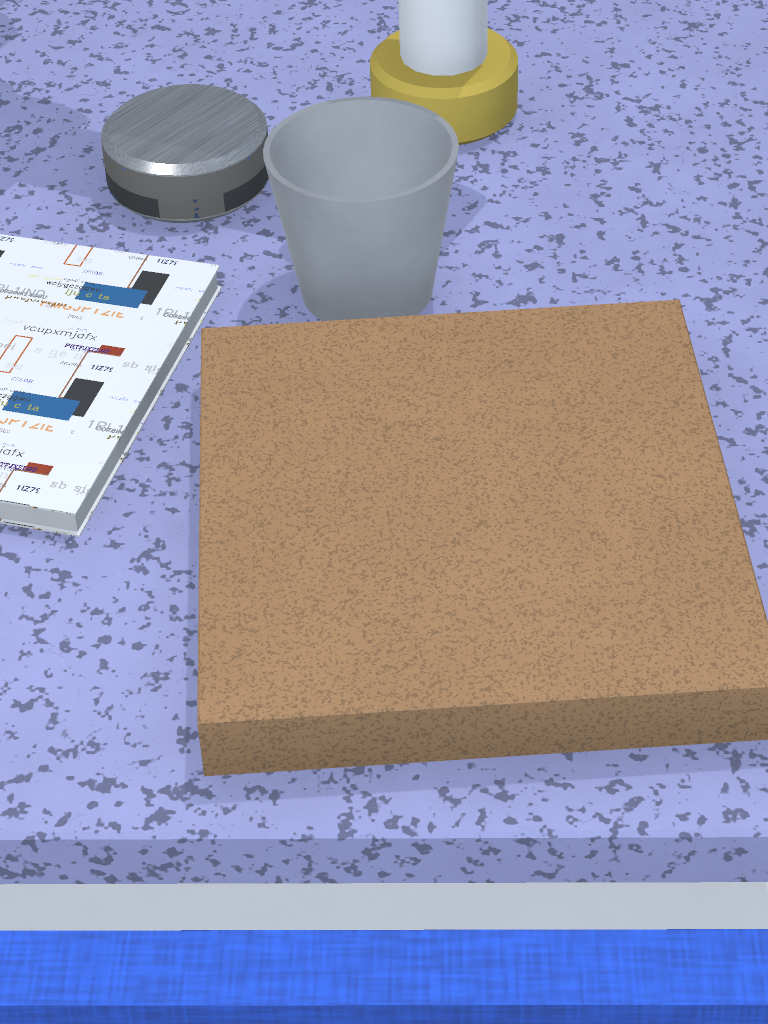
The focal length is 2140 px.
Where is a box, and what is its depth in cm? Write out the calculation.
Position in the image: (467, 542)
Opposite edges: (199, 552), (739, 519)
Span in the image = √((739 - 199)² + (552 - 519)²) = 541 px
True span ≈ 21.7 cm
Depth = focal length · true span / span in the image = 2140 · 21.7 / 541 = 85.8 cm
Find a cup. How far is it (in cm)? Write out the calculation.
Position in the image: (363, 235)
Opposite edges: (357, 97), (370, 317)
Span in the image = √((370 - 357)² + (317 - 97)²) = 220 px
True span ≈ 10.6 cm
Depth = focal length · true span / span in the image = 2140 · 10.6 / 220 = 103.1 cm
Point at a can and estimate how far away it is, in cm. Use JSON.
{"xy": [185, 153], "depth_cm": 106.8}
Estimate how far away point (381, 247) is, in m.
0.97
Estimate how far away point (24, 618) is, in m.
0.87
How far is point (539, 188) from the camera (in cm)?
109.8
